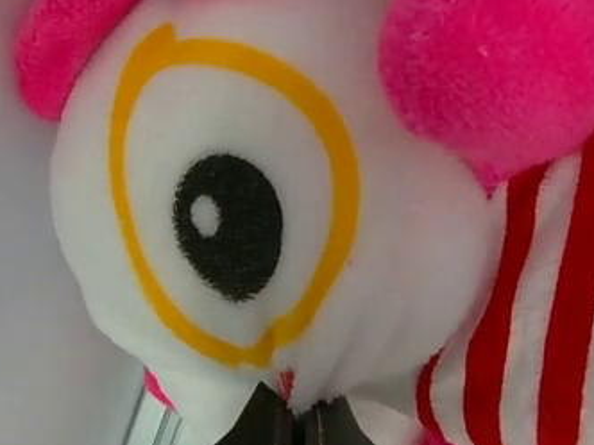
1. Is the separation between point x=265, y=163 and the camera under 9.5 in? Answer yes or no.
yes
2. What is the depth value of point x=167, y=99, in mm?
around 114 mm
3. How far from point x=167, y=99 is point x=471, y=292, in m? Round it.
around 0.06 m
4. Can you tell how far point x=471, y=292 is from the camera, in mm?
around 118 mm
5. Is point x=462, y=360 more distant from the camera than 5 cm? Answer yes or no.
yes
